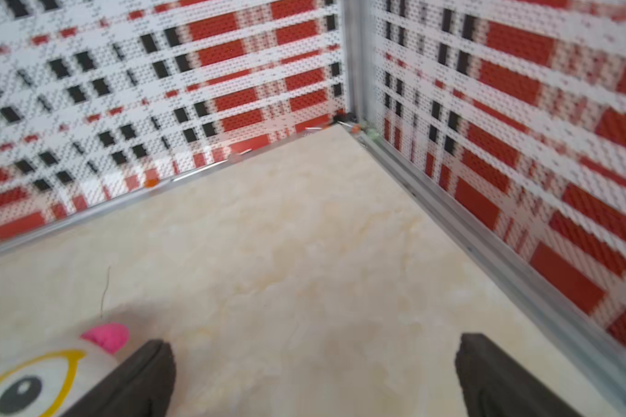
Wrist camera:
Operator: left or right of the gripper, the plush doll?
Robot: Left
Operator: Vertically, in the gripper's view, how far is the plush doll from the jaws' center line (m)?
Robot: Down by 0.104 m
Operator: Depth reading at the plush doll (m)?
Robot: Roughly 0.187 m
